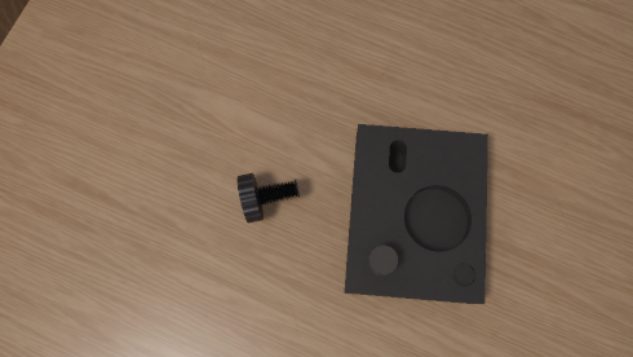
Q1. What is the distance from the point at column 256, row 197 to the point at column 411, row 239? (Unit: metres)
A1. 0.122m

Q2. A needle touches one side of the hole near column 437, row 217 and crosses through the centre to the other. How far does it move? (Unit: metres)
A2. 0.052m

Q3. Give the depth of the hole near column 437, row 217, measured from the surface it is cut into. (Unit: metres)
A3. 0.013m

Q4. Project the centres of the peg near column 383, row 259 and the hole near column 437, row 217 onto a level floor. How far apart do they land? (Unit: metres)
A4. 0.055m

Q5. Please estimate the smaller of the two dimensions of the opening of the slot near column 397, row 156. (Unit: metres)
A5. 0.014m

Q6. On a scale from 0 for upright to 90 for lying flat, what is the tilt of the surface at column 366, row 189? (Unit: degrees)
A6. 90°

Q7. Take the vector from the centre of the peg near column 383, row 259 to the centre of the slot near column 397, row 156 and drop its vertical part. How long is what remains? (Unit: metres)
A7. 0.084m

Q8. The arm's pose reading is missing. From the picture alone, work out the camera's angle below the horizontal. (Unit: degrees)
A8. 75°

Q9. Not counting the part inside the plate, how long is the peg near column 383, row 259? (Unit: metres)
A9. 0.016m

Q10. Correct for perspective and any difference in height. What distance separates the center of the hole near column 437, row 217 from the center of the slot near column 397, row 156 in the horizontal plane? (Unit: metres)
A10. 0.057m

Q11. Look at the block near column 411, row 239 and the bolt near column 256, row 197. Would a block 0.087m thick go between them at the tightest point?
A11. nope

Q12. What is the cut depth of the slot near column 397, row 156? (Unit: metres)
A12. 0.024m

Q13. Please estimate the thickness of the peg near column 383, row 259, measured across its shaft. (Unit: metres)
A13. 0.021m

